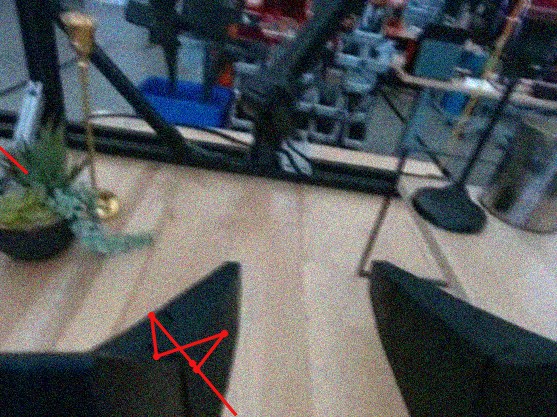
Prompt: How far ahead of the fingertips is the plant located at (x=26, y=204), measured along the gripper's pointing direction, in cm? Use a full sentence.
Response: The forward distance from the fingertips along the approach axis to the plant located at (x=26, y=204) is 27.1 centimetres.

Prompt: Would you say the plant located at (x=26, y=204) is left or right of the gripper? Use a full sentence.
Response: To reach the plant located at (x=26, y=204), the hand has to go left.

